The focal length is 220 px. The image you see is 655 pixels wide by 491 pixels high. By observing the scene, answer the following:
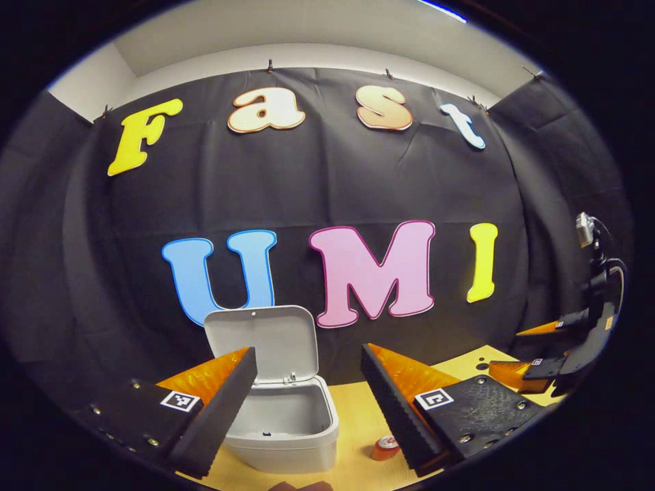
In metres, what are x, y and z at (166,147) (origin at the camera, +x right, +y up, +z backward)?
(-0.502, 0.365, -0.491)

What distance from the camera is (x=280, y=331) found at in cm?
34.8

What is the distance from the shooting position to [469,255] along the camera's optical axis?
60.6cm

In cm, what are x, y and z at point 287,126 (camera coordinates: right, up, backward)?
(-10.9, 40.4, -55.4)

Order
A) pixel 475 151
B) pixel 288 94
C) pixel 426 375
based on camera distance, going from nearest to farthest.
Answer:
1. pixel 426 375
2. pixel 288 94
3. pixel 475 151

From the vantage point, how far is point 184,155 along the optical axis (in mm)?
505

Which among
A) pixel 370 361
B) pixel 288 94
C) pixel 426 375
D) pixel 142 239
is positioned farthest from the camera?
pixel 288 94

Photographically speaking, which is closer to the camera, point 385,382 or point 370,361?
point 385,382

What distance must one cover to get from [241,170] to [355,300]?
1.690 ft

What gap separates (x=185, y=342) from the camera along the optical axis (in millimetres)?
524

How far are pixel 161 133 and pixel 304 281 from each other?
28.97 inches

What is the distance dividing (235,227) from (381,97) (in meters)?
0.71

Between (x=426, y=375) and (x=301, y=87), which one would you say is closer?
(x=426, y=375)

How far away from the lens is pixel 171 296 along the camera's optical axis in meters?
0.51

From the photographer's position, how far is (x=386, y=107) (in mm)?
592

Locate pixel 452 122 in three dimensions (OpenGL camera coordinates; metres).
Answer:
(0.507, 0.543, -0.621)

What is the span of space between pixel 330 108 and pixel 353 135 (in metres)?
0.14

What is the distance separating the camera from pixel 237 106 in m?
0.54

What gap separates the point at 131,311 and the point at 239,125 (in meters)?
0.79

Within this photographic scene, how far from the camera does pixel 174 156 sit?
498 mm

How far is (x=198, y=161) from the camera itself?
51.5cm

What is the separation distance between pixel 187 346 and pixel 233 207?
52.8 cm

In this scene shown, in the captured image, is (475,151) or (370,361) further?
(475,151)
